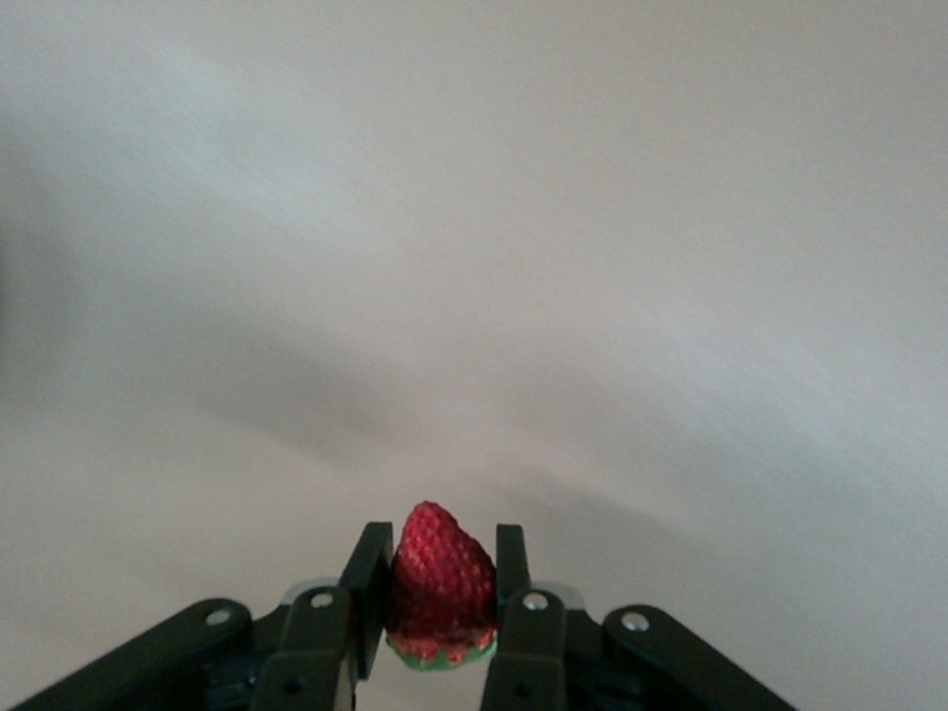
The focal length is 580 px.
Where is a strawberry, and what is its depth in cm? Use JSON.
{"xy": [440, 590], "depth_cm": 13.9}
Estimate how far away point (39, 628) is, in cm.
26.2
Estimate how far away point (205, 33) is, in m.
0.229
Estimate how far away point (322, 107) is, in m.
0.232
